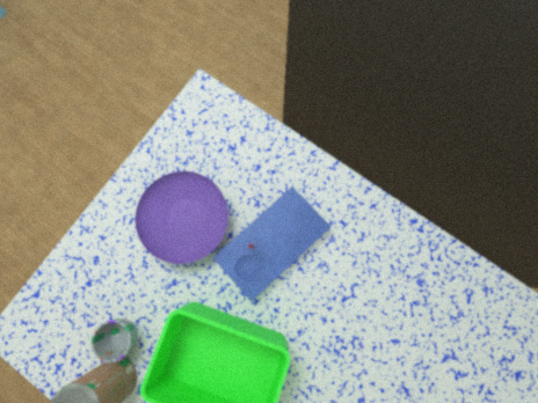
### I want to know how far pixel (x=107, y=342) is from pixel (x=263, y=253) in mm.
290

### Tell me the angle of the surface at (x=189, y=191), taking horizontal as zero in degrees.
30

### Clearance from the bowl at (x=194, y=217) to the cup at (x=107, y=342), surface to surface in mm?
108

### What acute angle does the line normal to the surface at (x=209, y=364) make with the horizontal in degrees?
90

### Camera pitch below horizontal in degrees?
80

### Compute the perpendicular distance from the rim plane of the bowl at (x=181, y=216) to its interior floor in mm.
37

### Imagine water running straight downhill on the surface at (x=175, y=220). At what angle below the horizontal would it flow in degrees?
0

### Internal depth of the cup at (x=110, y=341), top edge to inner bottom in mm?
41

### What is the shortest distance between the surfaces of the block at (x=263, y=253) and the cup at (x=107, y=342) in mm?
162

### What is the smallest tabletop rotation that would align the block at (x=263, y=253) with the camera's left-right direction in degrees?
42

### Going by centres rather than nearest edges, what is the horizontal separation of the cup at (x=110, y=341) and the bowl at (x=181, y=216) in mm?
215

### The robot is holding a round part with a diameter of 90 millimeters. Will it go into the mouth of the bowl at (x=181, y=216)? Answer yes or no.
Yes

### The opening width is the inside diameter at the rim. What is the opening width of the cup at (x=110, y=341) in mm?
55

